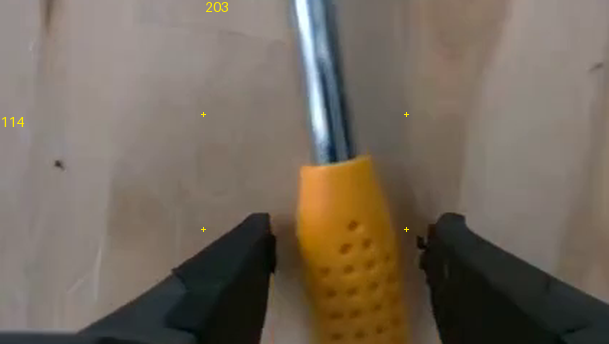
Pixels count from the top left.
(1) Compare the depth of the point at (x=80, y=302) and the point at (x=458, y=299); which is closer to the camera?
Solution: the point at (x=458, y=299)
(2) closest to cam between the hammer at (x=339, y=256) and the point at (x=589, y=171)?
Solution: the hammer at (x=339, y=256)
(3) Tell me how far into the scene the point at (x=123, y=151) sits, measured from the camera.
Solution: 4.2 inches
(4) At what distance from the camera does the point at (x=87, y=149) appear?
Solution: 4.2 inches
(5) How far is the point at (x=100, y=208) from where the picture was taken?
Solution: 4.2 inches
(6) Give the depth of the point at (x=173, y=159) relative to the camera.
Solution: 4.3 inches
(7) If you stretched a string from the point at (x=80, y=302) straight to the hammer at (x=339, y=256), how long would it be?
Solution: 2.4 inches
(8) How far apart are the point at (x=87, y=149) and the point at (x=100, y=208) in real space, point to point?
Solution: 0.5 inches
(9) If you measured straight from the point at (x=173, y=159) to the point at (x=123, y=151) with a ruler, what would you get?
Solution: 0.5 inches
